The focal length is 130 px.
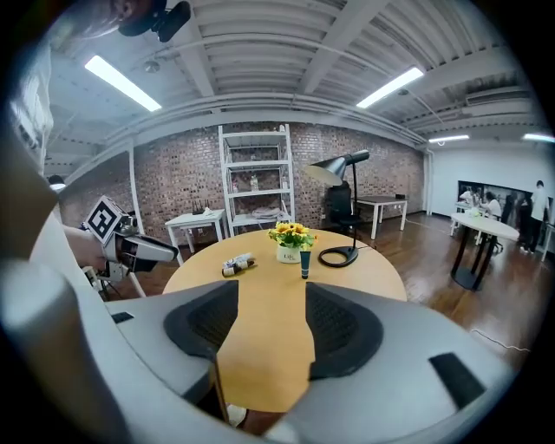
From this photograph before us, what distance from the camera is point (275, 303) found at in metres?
0.36

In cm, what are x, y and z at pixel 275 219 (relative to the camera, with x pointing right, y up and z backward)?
(1.3, -4.7, -193.3)

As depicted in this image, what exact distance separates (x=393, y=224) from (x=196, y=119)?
5124 millimetres

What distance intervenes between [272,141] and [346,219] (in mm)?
1865

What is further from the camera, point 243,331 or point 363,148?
point 363,148

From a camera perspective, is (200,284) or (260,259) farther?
(260,259)

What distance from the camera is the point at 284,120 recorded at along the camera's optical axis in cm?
222.8

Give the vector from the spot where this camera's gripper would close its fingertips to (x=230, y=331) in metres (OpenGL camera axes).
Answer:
(-0.109, -0.249, -0.160)

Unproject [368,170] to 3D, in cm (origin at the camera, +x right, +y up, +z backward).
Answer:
(229.8, 113.5, -270.2)

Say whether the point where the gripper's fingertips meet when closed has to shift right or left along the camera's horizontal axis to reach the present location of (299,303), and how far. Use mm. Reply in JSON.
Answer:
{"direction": "right", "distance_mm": 83}

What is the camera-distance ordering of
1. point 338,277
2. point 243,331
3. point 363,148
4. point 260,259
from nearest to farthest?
point 243,331 → point 338,277 → point 260,259 → point 363,148

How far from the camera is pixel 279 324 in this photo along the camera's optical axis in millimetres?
286

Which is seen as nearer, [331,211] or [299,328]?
[299,328]

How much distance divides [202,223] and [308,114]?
2.86 m

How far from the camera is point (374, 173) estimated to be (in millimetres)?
2740

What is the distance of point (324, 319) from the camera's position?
6.4cm

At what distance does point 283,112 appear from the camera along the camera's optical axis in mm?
2187

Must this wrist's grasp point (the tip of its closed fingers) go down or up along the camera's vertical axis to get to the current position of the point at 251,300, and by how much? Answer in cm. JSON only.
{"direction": "down", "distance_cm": 21.8}

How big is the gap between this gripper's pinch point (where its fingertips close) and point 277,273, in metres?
0.44

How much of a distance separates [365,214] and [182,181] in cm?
419.1

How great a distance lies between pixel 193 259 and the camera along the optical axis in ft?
2.08

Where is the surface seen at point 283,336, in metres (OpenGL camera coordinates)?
(0.021, -0.293, -0.253)

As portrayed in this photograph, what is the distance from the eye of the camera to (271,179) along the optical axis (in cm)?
243.8

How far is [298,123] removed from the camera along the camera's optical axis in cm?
229.7

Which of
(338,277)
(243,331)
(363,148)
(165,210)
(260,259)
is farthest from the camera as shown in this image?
(363,148)

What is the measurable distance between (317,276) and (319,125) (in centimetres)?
298.1

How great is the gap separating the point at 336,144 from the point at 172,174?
3.50 metres
